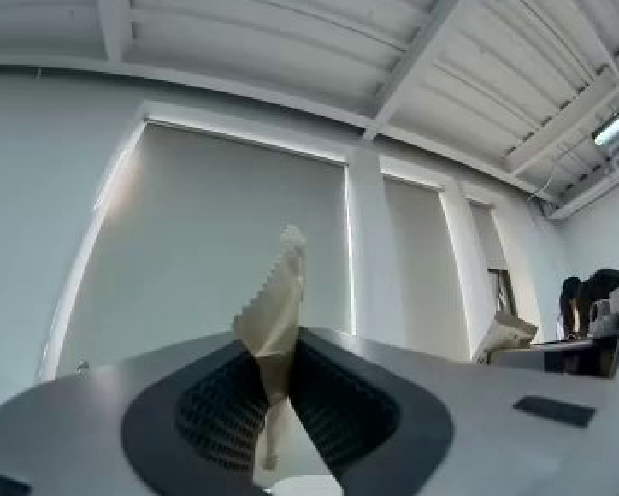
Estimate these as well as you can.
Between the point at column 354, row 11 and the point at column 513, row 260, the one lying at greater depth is the point at column 513, row 260.
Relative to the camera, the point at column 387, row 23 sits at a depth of 1.28m.
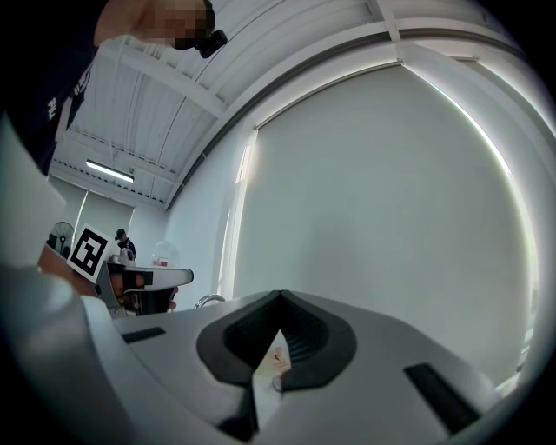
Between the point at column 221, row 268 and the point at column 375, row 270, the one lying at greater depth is the point at column 221, row 268.
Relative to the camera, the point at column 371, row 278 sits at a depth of 0.39m.
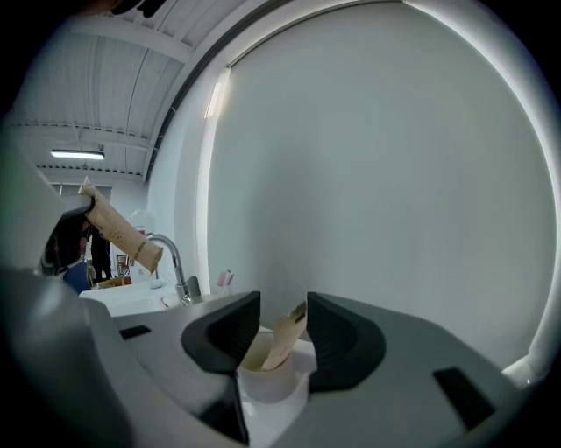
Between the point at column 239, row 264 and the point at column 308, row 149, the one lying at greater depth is the point at column 239, row 264.
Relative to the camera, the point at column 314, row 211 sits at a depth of 0.35m.
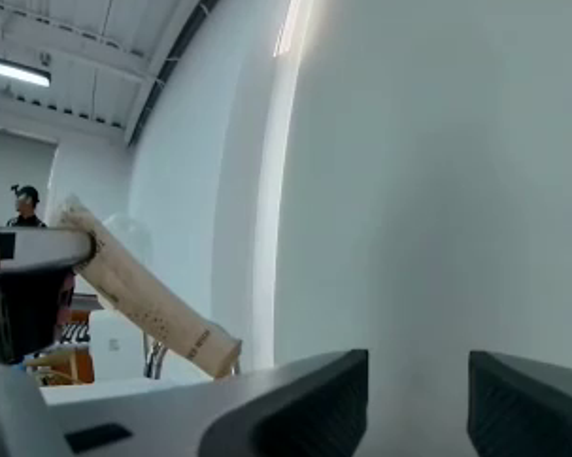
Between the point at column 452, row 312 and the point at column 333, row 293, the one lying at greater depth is the point at column 333, row 293.
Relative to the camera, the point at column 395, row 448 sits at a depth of 0.45m.
